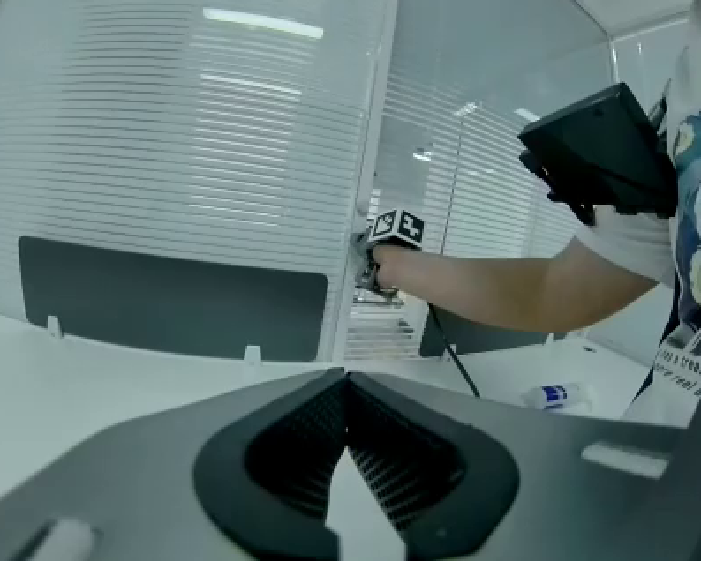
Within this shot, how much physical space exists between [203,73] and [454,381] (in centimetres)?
101.4

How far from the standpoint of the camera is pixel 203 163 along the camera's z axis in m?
0.525

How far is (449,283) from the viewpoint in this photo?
0.387 metres

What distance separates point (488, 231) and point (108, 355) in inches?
43.28

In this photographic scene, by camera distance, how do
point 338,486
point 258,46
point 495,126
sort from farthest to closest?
point 495,126, point 258,46, point 338,486

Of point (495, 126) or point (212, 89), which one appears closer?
point (212, 89)

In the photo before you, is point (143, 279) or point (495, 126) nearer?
point (143, 279)

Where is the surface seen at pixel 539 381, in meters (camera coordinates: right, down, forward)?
(0.573, 0.325, 0.710)

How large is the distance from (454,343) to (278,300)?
555 mm

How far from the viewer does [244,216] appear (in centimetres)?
58.4

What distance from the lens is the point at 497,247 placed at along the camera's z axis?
0.811 meters

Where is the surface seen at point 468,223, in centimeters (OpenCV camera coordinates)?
(35.9, -16.7, 75.5)

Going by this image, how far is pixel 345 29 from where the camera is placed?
507mm

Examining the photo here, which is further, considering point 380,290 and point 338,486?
point 380,290

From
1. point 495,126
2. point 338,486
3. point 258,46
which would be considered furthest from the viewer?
point 495,126

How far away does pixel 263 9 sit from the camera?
0.440 m

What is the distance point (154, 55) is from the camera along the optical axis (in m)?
0.408

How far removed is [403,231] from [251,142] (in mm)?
406

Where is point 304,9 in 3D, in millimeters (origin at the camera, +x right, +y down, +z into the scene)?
(-114, -681, 465)

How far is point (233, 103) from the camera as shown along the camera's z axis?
1.649ft

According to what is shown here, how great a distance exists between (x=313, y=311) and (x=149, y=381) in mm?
402

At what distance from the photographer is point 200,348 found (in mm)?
594

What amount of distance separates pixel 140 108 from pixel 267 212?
1.344 ft
